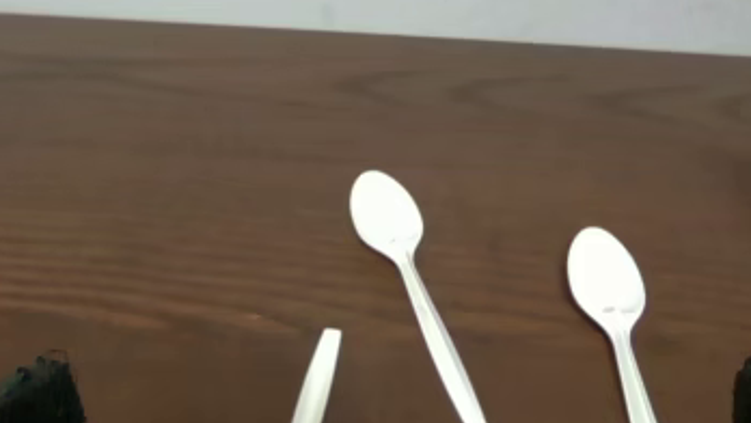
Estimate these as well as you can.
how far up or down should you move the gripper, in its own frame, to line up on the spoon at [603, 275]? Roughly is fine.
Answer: down: 6in
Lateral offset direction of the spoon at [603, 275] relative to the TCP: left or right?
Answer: right
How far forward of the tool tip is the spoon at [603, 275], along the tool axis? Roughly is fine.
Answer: 9in
